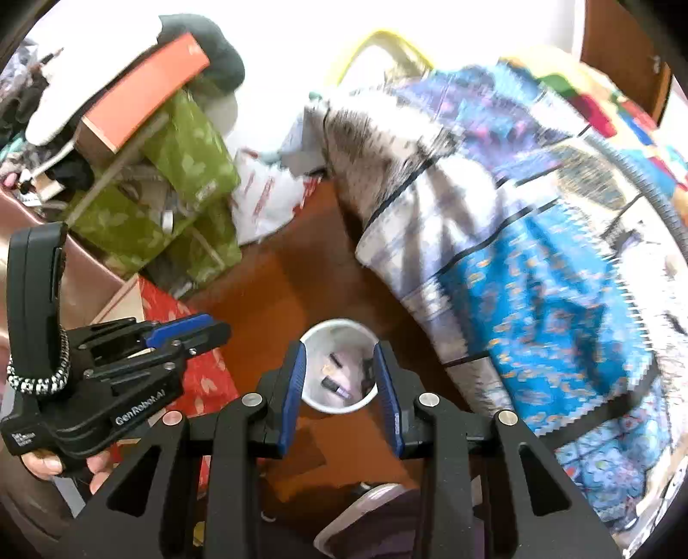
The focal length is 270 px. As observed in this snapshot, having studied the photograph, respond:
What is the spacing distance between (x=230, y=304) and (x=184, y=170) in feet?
1.578

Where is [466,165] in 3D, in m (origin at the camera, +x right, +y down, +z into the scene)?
(0.153, -0.139, 0.259)

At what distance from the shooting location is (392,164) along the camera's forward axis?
289 mm

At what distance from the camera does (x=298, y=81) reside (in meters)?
0.792

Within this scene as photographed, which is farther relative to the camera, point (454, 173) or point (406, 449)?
point (454, 173)

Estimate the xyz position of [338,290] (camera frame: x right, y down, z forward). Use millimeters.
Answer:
(8, 15, 779)

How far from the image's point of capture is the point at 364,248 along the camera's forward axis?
14.39 inches

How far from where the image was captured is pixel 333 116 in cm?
36.1

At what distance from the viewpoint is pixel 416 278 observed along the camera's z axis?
0.339 metres

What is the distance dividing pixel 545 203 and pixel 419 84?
0.942 feet

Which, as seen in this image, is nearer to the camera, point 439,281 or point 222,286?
point 439,281

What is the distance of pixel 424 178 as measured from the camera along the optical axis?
28.2cm

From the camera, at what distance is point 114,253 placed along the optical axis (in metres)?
0.486

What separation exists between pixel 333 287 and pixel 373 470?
528mm

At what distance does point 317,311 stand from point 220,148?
0.511m

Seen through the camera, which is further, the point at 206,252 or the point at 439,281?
the point at 206,252

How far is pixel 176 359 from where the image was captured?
0.131 metres
